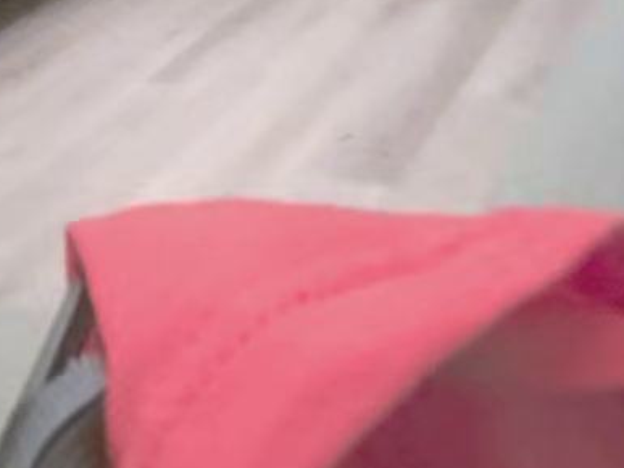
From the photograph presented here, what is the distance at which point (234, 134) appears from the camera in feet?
5.062

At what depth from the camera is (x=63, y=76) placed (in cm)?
196.3

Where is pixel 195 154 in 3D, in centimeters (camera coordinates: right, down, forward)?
(-22.0, -15.1, 149.8)

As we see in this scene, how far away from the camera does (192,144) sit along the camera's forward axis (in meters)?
1.535

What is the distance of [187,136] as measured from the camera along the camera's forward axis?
5.133 feet

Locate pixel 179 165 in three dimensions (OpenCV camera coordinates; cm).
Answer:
(-24.5, -12.7, 146.5)

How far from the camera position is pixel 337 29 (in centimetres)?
189.9

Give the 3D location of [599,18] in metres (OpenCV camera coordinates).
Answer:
(0.286, -0.222, 0.883)

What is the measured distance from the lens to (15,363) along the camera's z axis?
511 mm

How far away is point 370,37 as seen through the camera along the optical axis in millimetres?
1813

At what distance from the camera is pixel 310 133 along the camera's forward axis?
58.84 inches

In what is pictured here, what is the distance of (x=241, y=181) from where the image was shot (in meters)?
1.390
